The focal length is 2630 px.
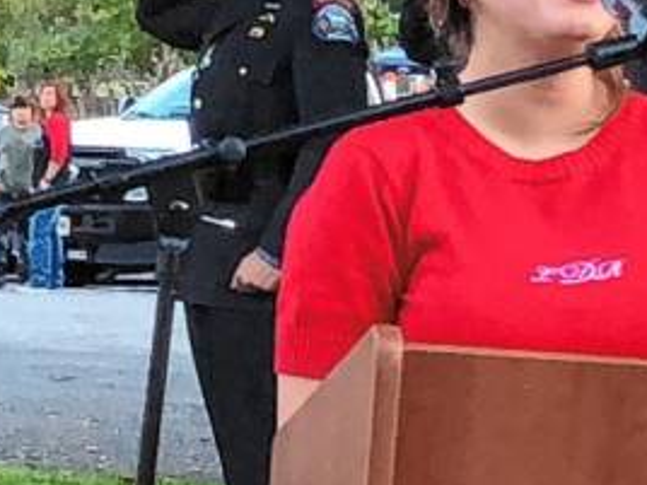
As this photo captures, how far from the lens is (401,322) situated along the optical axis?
9.95 feet

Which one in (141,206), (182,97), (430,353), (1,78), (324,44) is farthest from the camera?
(1,78)

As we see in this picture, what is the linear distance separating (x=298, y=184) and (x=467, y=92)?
3.25 meters

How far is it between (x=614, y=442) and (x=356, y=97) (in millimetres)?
4500

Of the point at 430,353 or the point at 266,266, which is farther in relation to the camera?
the point at 266,266

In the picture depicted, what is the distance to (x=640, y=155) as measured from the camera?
307 centimetres

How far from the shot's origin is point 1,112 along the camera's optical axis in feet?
90.7

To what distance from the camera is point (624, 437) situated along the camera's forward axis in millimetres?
2321

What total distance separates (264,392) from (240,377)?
0.08 meters

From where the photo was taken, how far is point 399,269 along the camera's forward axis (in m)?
3.03

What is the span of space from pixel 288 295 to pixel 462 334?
21cm

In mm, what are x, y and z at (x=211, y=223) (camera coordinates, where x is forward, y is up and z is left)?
(6630, 49, 281)

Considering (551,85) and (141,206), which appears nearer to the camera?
(551,85)

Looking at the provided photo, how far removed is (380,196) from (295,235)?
0.37 ft

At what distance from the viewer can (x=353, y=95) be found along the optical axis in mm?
6767

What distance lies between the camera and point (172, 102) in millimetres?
26934

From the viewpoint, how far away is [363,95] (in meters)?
6.77

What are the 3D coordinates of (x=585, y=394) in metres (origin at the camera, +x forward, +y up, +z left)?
(2.32, -0.13, -0.23)

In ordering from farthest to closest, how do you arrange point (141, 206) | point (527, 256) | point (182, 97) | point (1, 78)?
point (1, 78), point (182, 97), point (141, 206), point (527, 256)

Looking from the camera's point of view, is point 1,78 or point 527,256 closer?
point 527,256

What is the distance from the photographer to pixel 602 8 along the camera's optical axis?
3.05 meters

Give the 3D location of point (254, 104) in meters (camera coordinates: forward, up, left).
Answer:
(6.82, 0.36, 0.18)

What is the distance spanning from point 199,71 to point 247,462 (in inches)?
41.9
